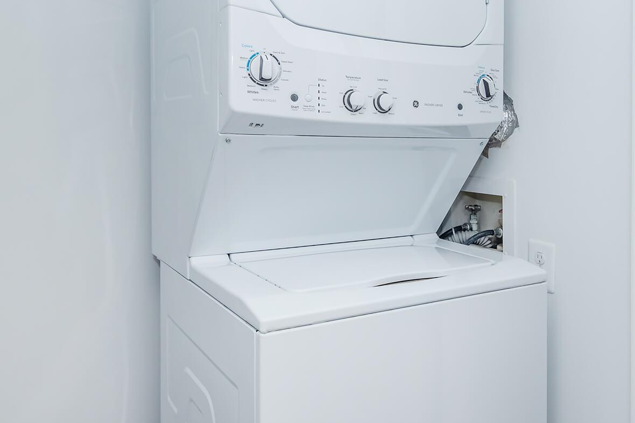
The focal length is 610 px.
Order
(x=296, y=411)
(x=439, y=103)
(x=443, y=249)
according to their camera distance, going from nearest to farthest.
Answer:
1. (x=296, y=411)
2. (x=439, y=103)
3. (x=443, y=249)

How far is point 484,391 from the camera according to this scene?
4.28ft

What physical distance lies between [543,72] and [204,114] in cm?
83

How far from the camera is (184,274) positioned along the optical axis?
1.52 meters

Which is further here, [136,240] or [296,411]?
[136,240]

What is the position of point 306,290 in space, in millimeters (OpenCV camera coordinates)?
(-14, 145, 1195)

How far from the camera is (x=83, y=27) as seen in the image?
1716 mm

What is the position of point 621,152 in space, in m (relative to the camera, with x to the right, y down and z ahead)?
(0.67, -0.13, 1.25)

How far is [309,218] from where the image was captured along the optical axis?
4.95 feet

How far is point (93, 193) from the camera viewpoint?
179 cm

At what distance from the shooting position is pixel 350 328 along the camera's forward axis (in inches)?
45.0

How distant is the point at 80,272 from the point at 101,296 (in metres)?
0.09

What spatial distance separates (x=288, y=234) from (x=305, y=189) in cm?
13

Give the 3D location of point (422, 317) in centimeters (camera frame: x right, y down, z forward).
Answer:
(21, 21, 121)

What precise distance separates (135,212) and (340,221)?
2.09 feet

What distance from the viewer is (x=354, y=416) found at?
1.17 metres

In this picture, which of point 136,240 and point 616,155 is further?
point 136,240

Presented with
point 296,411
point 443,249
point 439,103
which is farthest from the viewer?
point 443,249

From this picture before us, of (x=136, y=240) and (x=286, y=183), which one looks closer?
(x=286, y=183)

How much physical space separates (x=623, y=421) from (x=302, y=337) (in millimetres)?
767

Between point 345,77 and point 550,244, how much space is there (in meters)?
0.68

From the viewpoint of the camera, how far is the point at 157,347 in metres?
1.93

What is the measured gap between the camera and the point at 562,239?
56.5 inches
